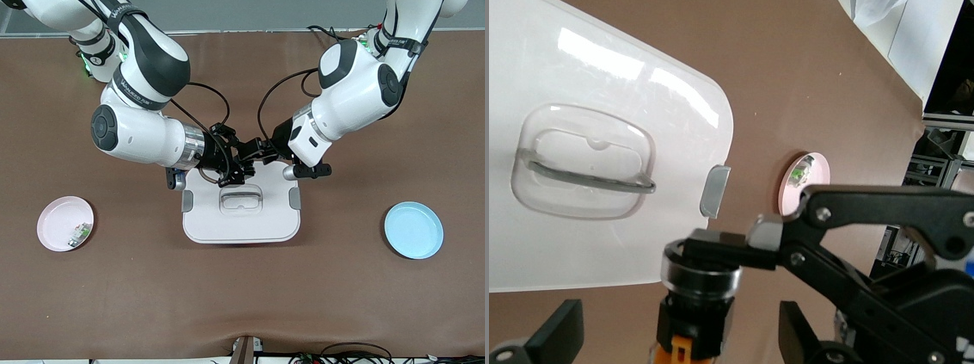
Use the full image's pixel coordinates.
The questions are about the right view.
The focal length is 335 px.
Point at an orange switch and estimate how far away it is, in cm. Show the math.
Location: (696, 313)
Edges: (658, 317), (729, 327)
Size in the image = sqrt((729 - 658)^2 + (327 - 317)^2) = 72 px
True size: about 3.9 cm
Depth = focal length * true size / size in the image = 335 * 3.9 / 72 = 18.1 cm
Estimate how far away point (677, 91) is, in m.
0.329
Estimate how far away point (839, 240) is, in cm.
100.1
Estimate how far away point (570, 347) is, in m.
0.137
